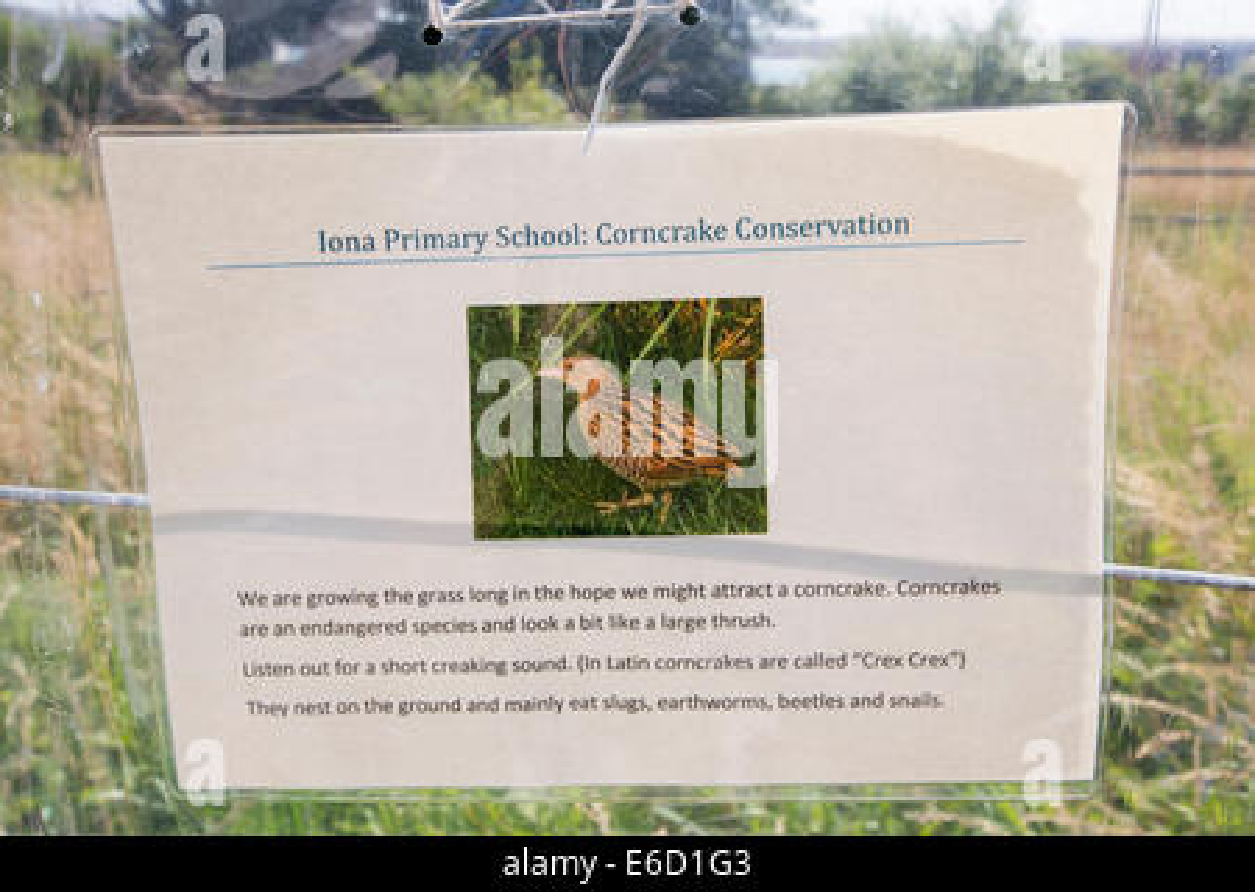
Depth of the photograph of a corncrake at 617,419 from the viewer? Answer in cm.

38.1 cm

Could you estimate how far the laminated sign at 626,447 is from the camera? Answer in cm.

38.2 cm

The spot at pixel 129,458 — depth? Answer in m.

0.397 m

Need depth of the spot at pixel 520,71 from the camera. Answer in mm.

376 mm

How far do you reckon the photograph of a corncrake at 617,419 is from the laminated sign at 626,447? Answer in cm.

0.9 cm

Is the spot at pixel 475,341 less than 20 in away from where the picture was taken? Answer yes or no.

yes

